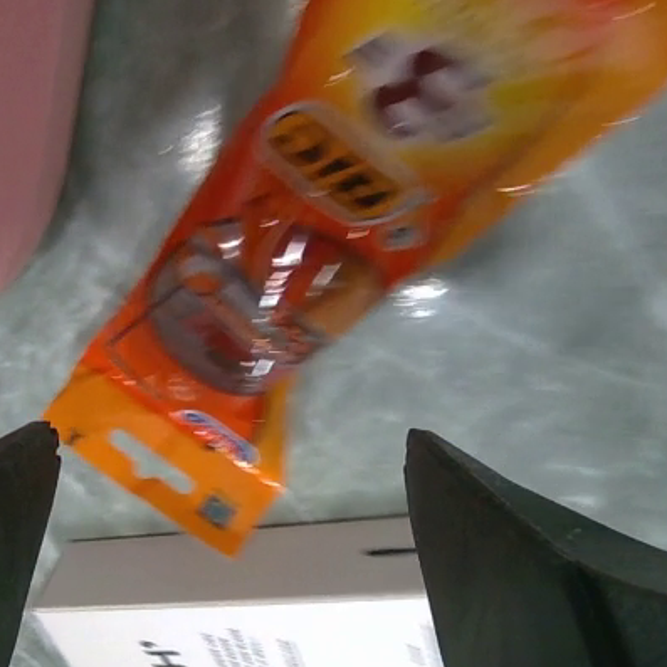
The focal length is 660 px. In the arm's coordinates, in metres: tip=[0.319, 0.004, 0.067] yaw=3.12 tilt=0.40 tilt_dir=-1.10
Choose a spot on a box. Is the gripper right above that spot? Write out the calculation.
Box: pixel (316, 619)
Going straight down, the gripper lands at: (254, 382)
Error right in the image: about 0.022 m
Error up in the image: about -0.088 m
Image right, in the arm's axes = (cos(yaw), sin(yaw)) = (cos(3.12), sin(3.12)) = (-1.000, 0.022)
Image up, in the arm's axes = (-sin(yaw), cos(yaw)) = (-0.022, -1.000)
Move = error right * image right + error up * image up = 0.022 * (-1.000, 0.022) + (-0.088) * (-0.022, -1.000) = (-0.020, 0.088) m
Goal = tip + move = (0.319, 0.004) + (-0.020, 0.088) = (0.299, 0.092) m
Distance to move = sqrt((-0.020)^2 + 0.088^2) = 0.090 m
Lined up (within 0.02 m)? 0.090 >= 0.02, so no
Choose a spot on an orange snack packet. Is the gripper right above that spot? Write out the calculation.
Orange snack packet: pixel (444, 81)
Going straight down, the gripper lands at: (254, 382)
Error right in the image: about 0.037 m
Error up in the image: about 0.075 m
Image right, in the arm's axes = (cos(yaw), sin(yaw)) = (cos(3.12), sin(3.12)) = (-1.000, 0.022)
Image up, in the arm's axes = (-sin(yaw), cos(yaw)) = (-0.022, -1.000)
Move = error right * image right + error up * image up = 0.037 * (-1.000, 0.022) + 0.075 * (-0.022, -1.000) = (-0.039, -0.074) m
Goal = tip + move = (0.319, 0.004) + (-0.039, -0.074) = (0.280, -0.070) m
Distance to move = sqrt((-0.039)^2 + (-0.074)^2) = 0.084 m
Lined up (within 0.02 m)? 0.084 >= 0.02, so no
